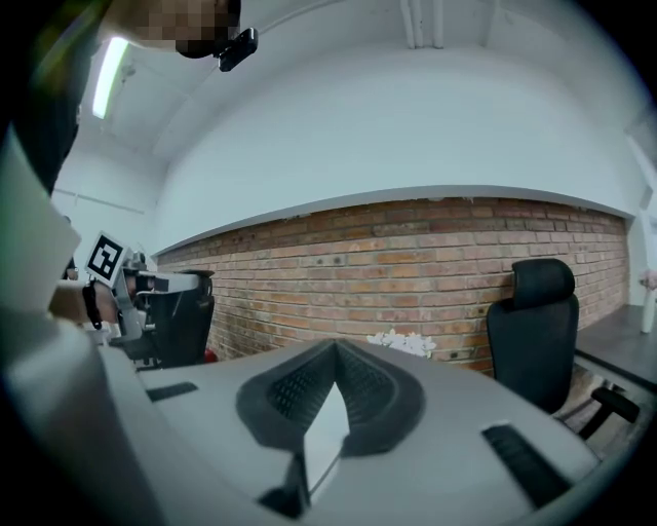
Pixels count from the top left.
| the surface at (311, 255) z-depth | 74 cm. |
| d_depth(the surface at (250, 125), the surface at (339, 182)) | 26 cm. |
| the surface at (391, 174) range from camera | 50 cm. |
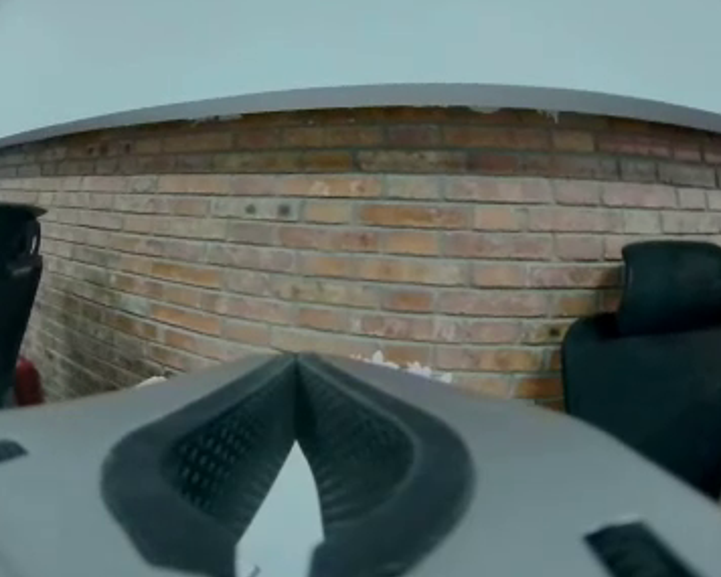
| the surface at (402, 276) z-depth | 66 cm. |
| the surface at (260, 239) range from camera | 68 cm. |
